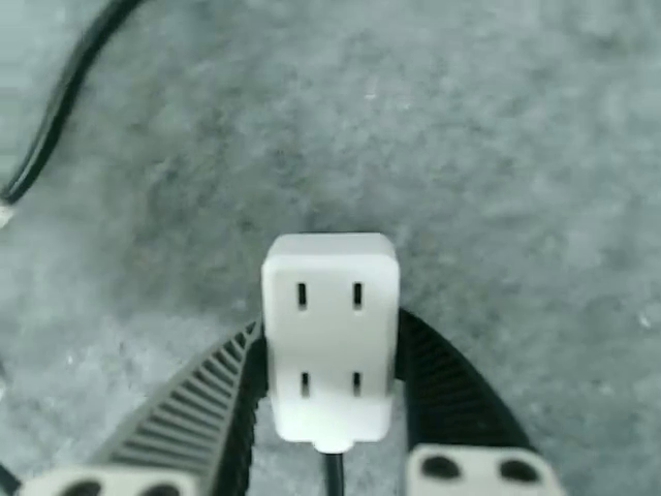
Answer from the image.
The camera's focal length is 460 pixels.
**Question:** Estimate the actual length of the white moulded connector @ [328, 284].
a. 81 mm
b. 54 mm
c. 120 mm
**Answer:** b

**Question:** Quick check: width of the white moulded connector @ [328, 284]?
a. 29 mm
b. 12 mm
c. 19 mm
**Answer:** a

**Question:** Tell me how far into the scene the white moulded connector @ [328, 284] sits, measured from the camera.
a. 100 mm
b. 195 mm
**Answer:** a

